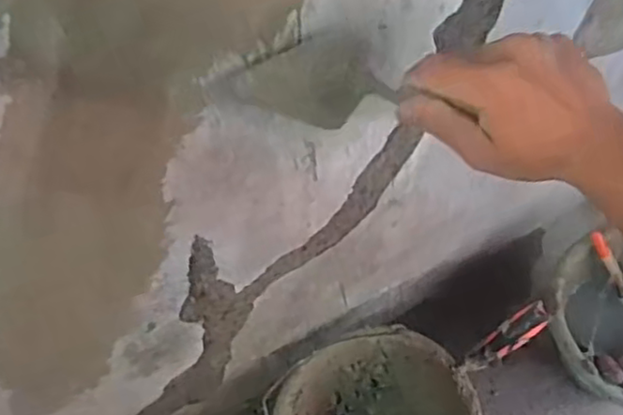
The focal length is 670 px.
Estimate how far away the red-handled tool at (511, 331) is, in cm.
83.1
